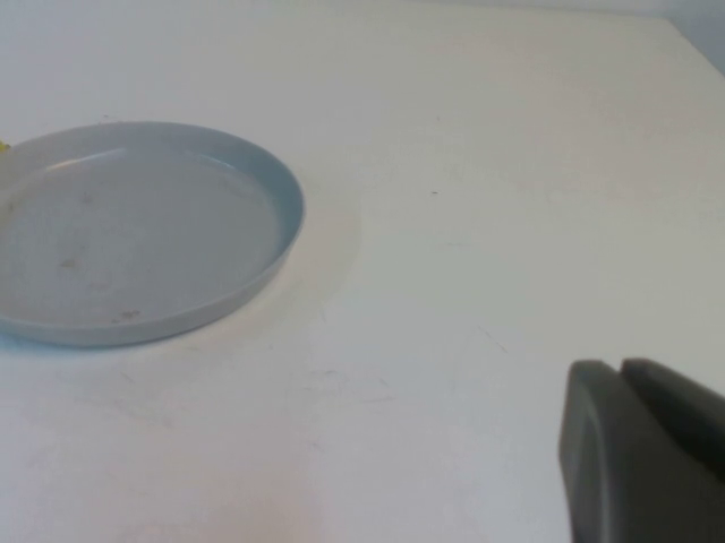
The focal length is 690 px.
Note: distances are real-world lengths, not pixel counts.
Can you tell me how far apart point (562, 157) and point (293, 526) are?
1.087 feet

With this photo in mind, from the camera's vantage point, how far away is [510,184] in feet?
1.453

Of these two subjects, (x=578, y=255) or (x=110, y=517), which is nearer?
(x=110, y=517)

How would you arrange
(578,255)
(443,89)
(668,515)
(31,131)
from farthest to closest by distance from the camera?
(443,89)
(31,131)
(578,255)
(668,515)

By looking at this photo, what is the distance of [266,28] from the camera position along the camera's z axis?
629mm

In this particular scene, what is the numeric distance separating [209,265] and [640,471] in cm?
29.5

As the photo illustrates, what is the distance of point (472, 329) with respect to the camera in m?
0.334

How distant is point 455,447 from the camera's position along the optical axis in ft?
0.913

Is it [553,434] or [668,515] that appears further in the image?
[553,434]

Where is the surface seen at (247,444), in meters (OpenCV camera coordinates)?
(-0.045, 0.063, 0.273)

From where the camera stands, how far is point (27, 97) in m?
0.489

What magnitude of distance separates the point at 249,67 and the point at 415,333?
32.6cm

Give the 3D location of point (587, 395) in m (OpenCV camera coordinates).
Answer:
(0.035, 0.017, 0.107)

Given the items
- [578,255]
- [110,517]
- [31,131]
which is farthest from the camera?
[31,131]

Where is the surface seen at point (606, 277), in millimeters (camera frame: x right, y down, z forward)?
(133, -5, 374)

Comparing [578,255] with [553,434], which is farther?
[578,255]

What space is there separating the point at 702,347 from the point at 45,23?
1.881 feet

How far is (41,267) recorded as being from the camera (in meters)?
0.342

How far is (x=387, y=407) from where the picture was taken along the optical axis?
29.2 centimetres

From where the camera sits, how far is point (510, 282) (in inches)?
14.37

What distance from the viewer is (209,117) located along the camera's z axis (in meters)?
0.487

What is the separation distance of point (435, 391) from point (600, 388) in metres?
0.200

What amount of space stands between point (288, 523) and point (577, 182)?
1.001 ft
